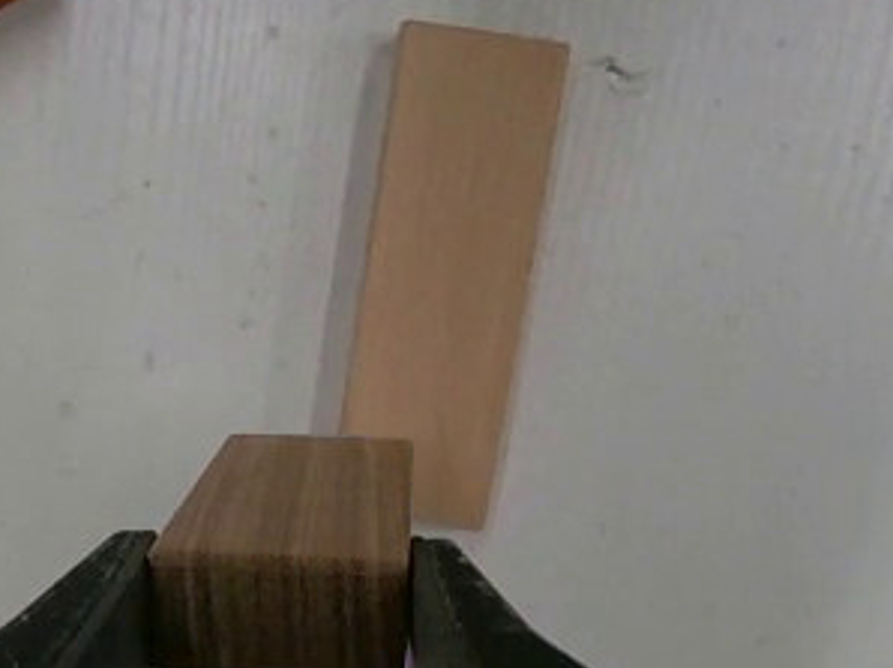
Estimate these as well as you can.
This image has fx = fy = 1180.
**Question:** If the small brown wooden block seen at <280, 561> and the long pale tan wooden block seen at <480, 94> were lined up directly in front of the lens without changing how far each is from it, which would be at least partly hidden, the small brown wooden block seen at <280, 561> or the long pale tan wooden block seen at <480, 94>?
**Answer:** The long pale tan wooden block.

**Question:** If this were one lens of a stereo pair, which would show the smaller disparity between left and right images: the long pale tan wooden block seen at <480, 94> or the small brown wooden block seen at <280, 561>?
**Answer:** The long pale tan wooden block.

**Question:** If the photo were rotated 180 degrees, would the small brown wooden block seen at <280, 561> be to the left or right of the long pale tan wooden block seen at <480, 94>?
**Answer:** Right.

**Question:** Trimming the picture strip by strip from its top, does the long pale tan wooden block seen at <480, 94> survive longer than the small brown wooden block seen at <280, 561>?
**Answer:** No.

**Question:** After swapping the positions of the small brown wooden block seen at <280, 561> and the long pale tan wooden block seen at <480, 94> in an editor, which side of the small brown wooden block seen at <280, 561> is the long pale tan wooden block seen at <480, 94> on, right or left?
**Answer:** Left.

